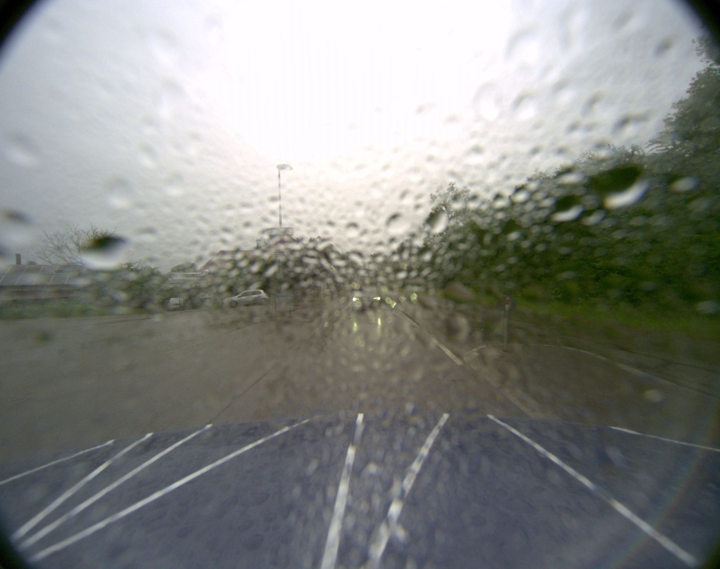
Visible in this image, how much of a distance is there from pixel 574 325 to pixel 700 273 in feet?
10.9

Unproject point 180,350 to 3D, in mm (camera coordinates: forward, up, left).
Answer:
(6737, -1670, 4806)

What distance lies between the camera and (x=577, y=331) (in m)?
9.48

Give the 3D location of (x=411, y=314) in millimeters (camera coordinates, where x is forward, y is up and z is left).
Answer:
(12975, -1409, -2591)

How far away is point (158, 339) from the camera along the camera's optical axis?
26.7 ft

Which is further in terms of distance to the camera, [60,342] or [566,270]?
[566,270]

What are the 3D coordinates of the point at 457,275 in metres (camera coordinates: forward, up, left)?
(25.60, 1.22, -9.74)

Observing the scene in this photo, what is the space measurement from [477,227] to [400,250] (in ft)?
154

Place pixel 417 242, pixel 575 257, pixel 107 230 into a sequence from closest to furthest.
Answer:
1. pixel 575 257
2. pixel 107 230
3. pixel 417 242

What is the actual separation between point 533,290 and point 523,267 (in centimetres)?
184

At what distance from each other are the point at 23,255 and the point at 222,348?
1631 inches

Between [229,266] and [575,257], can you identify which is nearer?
[575,257]

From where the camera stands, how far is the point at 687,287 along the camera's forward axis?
7.20 m

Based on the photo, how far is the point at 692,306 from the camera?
7018 mm

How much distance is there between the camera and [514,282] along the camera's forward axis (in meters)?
15.3

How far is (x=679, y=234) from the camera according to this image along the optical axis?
8.37 meters

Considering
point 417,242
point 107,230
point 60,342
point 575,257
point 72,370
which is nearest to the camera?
point 72,370

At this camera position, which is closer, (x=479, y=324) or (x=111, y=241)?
(x=479, y=324)

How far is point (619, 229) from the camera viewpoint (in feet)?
36.4

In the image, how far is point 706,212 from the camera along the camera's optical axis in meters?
7.45

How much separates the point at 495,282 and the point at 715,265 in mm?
10799

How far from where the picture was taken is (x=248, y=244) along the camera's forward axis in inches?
440

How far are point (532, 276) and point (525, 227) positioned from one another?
8.85 ft
